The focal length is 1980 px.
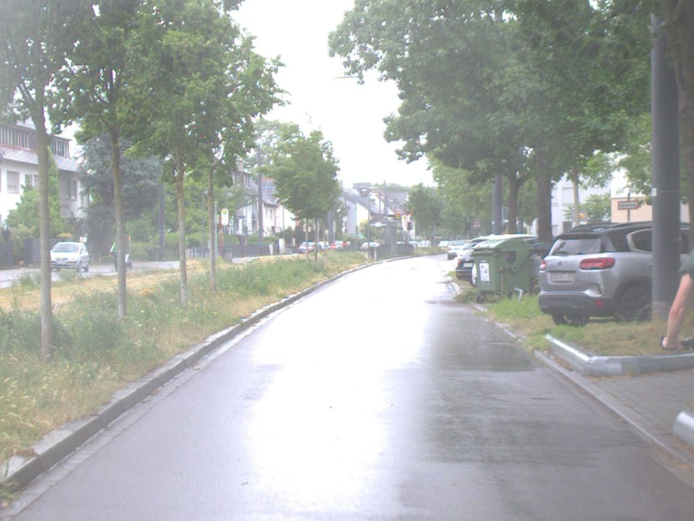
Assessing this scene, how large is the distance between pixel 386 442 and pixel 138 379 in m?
4.57

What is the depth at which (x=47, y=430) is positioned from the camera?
13.9 meters

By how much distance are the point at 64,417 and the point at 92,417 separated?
0.36 meters

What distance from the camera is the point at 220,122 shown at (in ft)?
109

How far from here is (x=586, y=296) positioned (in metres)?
30.5

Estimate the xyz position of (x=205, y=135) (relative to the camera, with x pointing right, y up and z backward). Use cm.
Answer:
(-237, 208, -3315)

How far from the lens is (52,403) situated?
14.7 m

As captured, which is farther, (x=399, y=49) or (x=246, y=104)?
(x=399, y=49)

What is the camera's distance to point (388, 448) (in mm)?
14226

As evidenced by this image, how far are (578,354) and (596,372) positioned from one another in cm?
263

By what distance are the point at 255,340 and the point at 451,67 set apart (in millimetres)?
18505

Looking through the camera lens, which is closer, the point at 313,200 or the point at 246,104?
the point at 246,104

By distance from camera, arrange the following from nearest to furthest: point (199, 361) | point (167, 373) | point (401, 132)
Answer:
point (167, 373), point (199, 361), point (401, 132)

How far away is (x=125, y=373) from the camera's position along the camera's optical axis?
1899cm

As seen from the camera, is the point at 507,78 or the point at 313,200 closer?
the point at 507,78

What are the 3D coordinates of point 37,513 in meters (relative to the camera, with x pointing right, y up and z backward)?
(-1.69, -1.37, -10.81)

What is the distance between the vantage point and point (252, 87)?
3264 cm

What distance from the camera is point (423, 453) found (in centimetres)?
1402

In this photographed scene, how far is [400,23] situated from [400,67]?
2321 mm

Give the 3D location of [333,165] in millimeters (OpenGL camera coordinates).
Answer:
(-524, 3547, -74409)

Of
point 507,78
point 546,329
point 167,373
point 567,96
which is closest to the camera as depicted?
point 167,373

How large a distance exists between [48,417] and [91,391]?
6.05 ft

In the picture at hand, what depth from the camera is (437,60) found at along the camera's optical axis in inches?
1743
